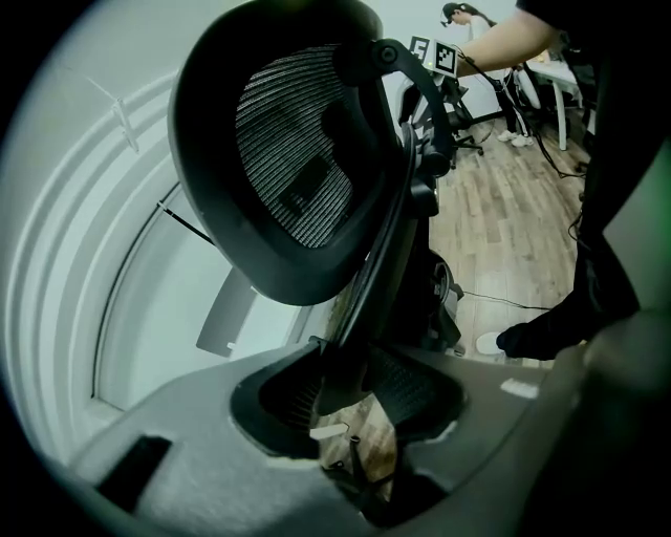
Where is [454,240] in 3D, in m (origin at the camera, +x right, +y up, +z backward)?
(0.918, 0.195, -1.086)

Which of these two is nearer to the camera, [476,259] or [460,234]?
[476,259]

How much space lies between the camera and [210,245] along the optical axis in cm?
106.9

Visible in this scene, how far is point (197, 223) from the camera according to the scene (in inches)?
39.18

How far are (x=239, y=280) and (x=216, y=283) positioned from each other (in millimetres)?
339

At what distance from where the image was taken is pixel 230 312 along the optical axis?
2.994ft

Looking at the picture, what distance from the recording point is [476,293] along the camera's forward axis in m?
0.800

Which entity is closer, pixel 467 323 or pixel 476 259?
pixel 467 323

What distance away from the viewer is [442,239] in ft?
3.810

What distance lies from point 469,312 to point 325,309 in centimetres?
125.8

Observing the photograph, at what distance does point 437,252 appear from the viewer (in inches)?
45.06

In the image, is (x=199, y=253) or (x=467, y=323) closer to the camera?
(x=467, y=323)

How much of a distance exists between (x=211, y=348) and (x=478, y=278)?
5.874 ft

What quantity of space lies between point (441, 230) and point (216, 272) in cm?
191.4

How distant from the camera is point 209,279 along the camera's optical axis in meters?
1.053

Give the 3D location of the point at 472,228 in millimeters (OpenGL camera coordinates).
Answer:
(1053, 293, -1014)

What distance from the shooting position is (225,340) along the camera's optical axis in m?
0.870

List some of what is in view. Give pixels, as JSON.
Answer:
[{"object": "backrest", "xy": [294, 157]}]
